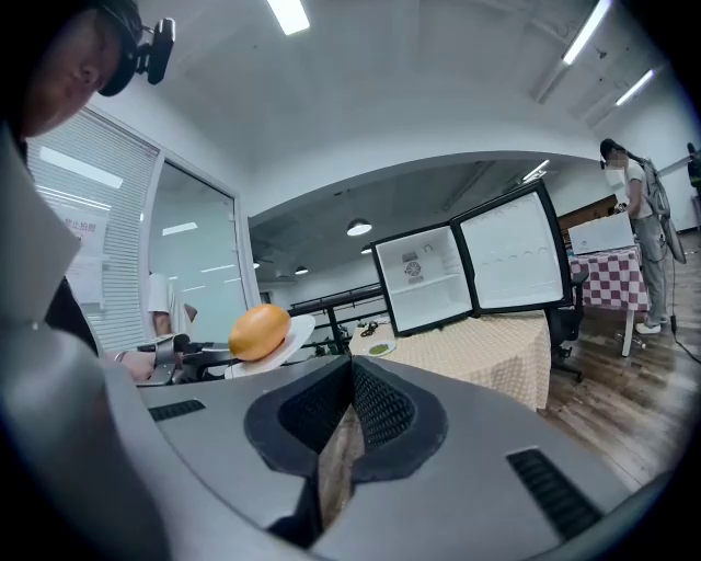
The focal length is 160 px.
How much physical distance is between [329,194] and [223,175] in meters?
1.213

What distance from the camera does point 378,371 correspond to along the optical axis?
3.14 inches

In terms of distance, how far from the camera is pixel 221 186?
1.348 m

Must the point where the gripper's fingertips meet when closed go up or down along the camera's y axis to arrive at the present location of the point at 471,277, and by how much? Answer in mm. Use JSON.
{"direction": "up", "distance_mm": 46}

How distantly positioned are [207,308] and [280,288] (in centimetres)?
342.9

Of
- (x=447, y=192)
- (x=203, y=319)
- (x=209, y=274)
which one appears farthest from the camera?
(x=447, y=192)

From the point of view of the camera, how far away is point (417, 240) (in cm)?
81.6

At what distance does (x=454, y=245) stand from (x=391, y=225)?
3900mm

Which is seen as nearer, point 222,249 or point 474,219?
point 474,219

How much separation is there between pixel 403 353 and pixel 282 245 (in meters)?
4.323

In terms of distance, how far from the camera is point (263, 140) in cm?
178.1

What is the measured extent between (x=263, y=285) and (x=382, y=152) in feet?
14.370

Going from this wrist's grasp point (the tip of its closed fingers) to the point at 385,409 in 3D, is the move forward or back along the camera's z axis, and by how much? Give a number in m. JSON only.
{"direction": "back", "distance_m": 0.040}

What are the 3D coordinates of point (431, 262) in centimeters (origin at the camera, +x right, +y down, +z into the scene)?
(47.6, -8.1, 91.9)

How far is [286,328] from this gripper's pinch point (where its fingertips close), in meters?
0.135

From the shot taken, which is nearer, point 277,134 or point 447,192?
point 277,134

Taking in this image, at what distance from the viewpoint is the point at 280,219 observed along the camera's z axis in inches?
133.77

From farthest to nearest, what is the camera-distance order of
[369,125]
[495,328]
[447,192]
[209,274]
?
[447,192] → [369,125] → [209,274] → [495,328]

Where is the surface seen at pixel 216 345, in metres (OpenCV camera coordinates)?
(-0.197, 0.102, 0.194)

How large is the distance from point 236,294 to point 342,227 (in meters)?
3.315

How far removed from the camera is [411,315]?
0.930 m

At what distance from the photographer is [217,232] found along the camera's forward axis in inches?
52.49

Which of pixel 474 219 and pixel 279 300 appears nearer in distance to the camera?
pixel 474 219

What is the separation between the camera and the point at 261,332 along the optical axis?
0.188 m

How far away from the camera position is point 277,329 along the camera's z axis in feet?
0.662

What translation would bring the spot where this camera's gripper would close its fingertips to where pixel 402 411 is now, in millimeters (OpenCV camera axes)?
(29, 4, -50)

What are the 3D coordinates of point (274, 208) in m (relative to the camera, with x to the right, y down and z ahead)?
(-0.869, -0.773, 1.726)
